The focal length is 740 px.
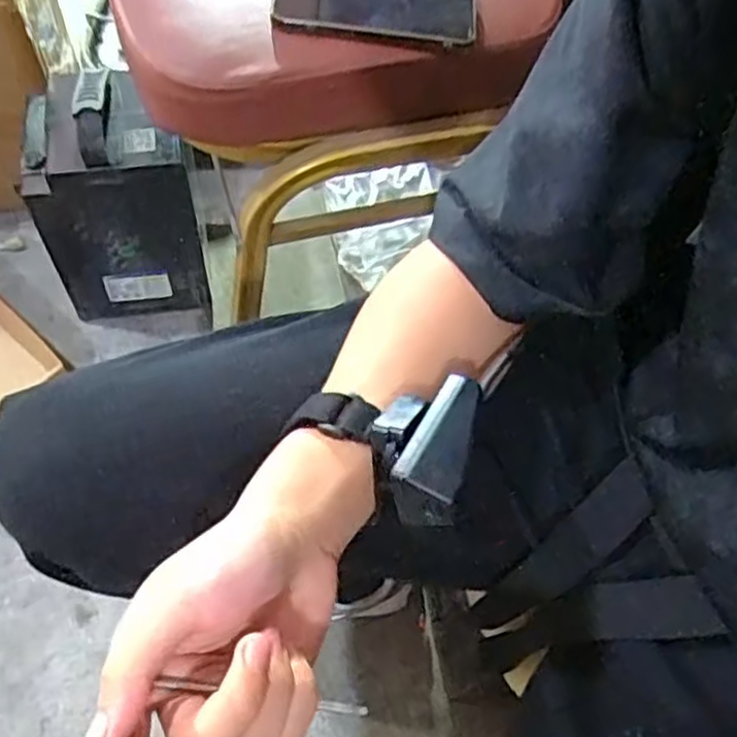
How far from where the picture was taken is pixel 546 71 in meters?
0.391

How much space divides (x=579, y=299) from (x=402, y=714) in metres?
0.563

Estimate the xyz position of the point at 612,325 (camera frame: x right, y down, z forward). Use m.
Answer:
(0.135, -0.024, 0.418)

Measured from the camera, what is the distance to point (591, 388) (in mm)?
436

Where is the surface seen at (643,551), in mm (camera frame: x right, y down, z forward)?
(157, 105, 427)

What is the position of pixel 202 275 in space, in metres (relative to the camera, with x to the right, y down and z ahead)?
(-0.223, -0.124, 0.993)

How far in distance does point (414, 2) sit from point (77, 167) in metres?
0.397

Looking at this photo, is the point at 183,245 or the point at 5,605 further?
the point at 183,245

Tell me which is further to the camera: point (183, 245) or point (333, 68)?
point (183, 245)

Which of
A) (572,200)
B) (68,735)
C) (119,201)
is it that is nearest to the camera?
(572,200)

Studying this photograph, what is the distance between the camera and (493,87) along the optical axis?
660 millimetres

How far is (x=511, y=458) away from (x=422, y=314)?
4.80 inches

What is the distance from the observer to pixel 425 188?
109.0 cm

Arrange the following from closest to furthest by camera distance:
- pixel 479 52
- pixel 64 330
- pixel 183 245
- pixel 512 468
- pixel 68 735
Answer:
1. pixel 512 468
2. pixel 479 52
3. pixel 68 735
4. pixel 183 245
5. pixel 64 330

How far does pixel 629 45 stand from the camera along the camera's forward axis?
1.053 feet

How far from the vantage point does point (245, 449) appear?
41.3cm

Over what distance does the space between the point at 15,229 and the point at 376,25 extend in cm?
72.5

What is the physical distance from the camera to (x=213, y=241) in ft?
3.621

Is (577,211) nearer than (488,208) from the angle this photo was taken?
Yes

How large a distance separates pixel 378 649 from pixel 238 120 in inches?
22.20

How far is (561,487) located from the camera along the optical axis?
1.490 feet

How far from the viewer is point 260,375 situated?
0.425 m

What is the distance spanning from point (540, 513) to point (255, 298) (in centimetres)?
41.0
